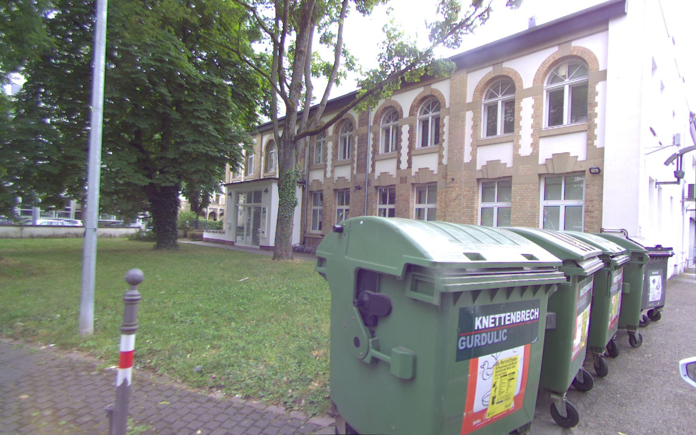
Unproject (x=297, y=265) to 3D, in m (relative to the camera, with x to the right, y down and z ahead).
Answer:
(-1.46, 1.20, 9.72)

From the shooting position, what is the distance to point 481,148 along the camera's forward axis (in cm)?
1279

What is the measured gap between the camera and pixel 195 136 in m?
13.2

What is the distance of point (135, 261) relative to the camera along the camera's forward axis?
29.9 feet

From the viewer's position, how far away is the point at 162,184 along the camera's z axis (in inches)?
605

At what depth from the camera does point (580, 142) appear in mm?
10588

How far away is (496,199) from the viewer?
13015mm

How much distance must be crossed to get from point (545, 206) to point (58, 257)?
46.1 ft

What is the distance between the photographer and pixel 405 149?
1523 cm

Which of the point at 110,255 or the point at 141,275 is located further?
the point at 110,255

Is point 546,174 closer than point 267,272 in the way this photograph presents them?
No

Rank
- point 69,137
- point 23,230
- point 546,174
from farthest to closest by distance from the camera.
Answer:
point 23,230, point 69,137, point 546,174

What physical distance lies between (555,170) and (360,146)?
8.64 metres

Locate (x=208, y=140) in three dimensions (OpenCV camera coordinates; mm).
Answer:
(-5401, -2909, 13580)

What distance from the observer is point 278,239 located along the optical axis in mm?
11478

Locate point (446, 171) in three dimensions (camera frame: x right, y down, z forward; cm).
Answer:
(366, -178, 1362)

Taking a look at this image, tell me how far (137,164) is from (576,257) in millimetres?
15143

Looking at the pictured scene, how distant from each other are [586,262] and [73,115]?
1922 cm

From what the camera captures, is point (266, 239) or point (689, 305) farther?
point (266, 239)

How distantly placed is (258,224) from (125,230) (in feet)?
43.0

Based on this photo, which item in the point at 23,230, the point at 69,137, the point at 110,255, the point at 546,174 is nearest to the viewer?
the point at 110,255

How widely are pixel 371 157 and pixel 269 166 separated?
381 inches

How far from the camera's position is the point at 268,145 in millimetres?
23953
